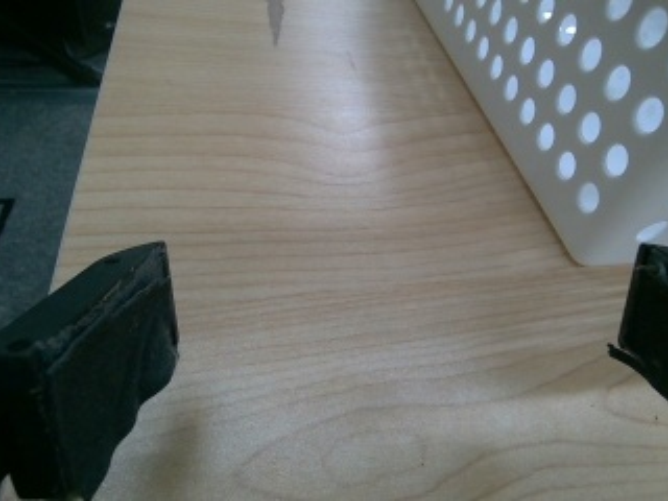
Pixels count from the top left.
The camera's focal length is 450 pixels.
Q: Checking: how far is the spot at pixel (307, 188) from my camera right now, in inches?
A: 6
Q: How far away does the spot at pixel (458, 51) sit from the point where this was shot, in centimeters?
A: 21
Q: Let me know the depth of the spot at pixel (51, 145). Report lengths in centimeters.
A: 104
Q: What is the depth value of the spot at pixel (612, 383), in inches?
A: 5
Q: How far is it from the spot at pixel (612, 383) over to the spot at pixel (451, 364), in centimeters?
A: 5
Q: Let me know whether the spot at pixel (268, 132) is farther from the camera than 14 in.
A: No.
